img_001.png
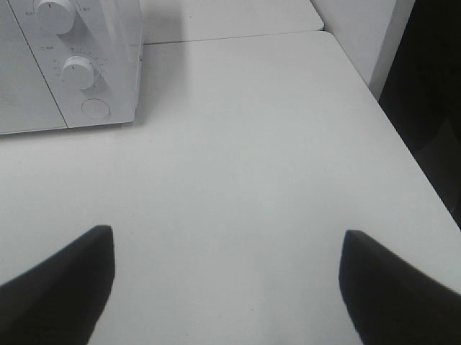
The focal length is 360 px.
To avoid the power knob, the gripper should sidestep right.
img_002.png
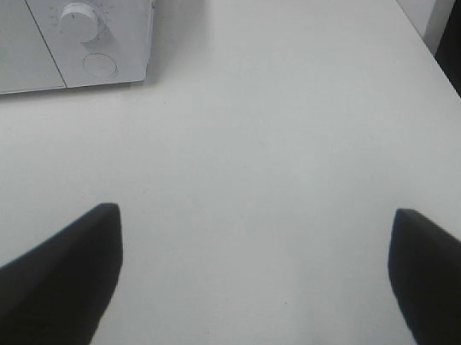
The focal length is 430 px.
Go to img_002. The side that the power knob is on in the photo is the left.
